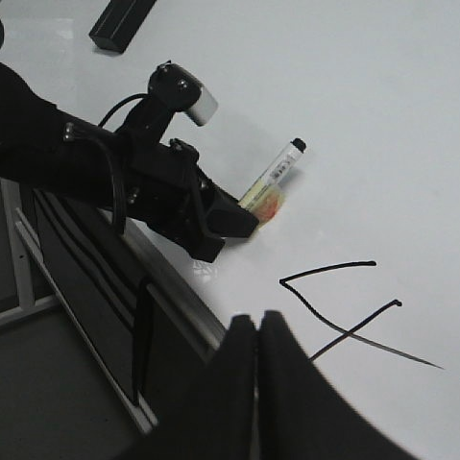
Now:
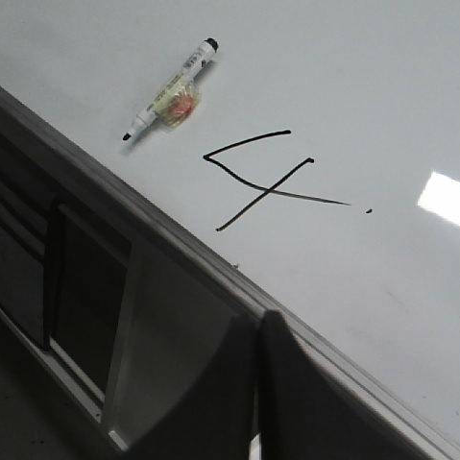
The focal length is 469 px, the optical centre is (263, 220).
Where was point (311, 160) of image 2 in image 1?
[398, 303]
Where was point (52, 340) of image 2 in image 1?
[140, 397]
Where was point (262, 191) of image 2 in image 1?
[340, 333]
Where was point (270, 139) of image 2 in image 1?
[353, 270]
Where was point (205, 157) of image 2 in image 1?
[281, 281]
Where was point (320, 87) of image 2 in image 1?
[414, 213]
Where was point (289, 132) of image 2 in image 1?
[374, 263]
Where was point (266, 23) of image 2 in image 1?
[357, 128]
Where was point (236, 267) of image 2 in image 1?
hidden
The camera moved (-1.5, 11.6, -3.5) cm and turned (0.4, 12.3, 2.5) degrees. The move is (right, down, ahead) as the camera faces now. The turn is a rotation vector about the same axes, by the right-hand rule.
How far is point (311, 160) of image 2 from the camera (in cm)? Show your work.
Match in image 1: (398, 303)
Lens distortion: small
With the camera's turn undone = (398, 303) rotated by (-0.4, -12.3, -2.5) degrees = (297, 300)
Disparity in y = 300 - 160 = 140 px
Pixels from centre = 300 - 220 = 80 px
Depth = (focal length × move down - pixels from centre × move ahead) / disparity = (469 × 11.6 - 80 × (-3.5)) / 140 = (5440.4 - (-280)) / 140 = 5720.4 / 140 = 40.9 cm
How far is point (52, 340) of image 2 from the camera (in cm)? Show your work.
Match in image 1: (140, 397)
Lens distortion: small
With the camera's turn undone = (140, 397) rotated by (-0.4, -12.3, -2.5) degrees = (33, 424)
Disparity in y = 424 - 340 = 84 px
Pixels from centre = 424 - 220 = 204 px
Depth = (focal length × move down - pixels from centre × move ahead) / disparity = (469 × 11.6 - 204 × (-3.5)) / 84 = (5440.4 - (-714)) / 84 = 6154.4 / 84 = 73.3 cm
